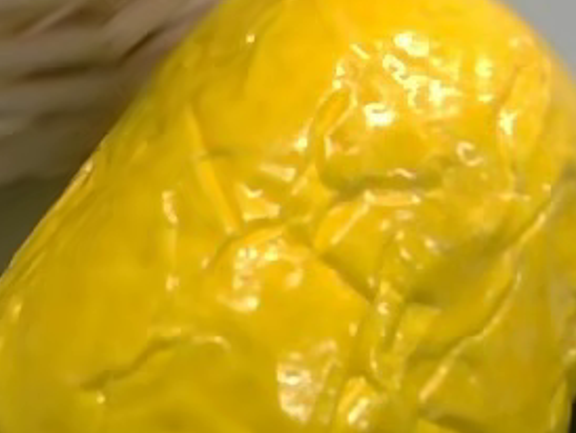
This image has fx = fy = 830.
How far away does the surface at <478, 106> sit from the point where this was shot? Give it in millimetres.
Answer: 69 mm
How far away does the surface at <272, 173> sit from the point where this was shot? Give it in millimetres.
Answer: 63 mm
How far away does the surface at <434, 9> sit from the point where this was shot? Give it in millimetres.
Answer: 73 mm
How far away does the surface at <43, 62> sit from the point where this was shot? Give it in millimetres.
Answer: 94 mm
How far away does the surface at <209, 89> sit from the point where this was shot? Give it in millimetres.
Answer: 69 mm
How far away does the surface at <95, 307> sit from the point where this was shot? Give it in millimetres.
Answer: 61 mm
